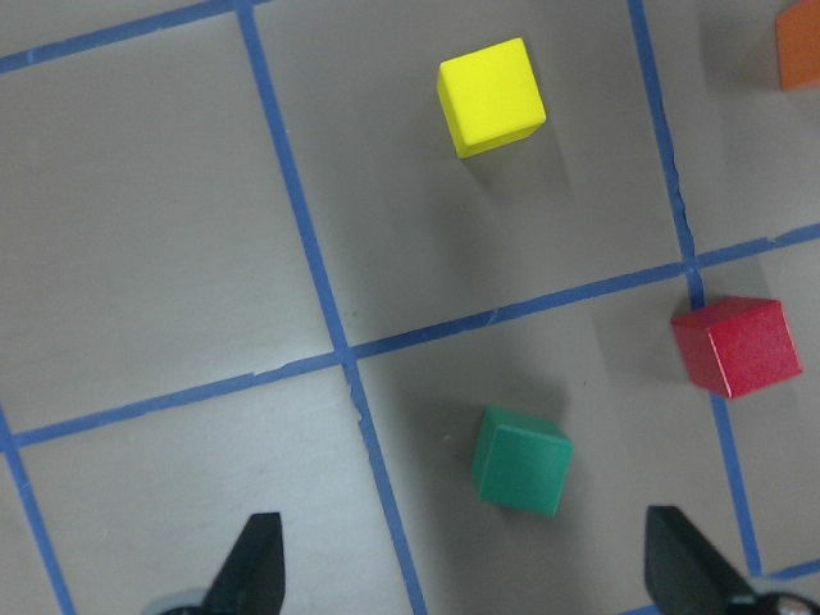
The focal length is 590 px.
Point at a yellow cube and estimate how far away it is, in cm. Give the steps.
Position in the image: (488, 89)
Opposite edges: (445, 112), (536, 83)
Size in pixels = sqrt((536 - 445)^2 + (112 - 83)^2) = 96 px
True size: about 5.6 cm
Depth = focal length * true size / size in pixels = 590 * 5.6 / 96 = 34.4 cm
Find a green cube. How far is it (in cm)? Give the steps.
Position in the image: (522, 458)
Opposite edges: (475, 450), (566, 472)
Size in pixels = sqrt((566 - 475)^2 + (472 - 450)^2) = 94 px
True size: about 5.9 cm
Depth = focal length * true size / size in pixels = 590 * 5.9 / 94 = 37.0 cm
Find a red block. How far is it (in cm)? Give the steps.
Position in the image: (736, 345)
Opposite edges: (721, 300), (752, 391)
Size in pixels = sqrt((752 - 721)^2 + (391 - 300)^2) = 96 px
True size: about 6.3 cm
Depth = focal length * true size / size in pixels = 590 * 6.3 / 96 = 38.7 cm
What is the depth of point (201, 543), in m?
0.415
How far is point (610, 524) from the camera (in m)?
0.420
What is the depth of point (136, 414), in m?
0.404
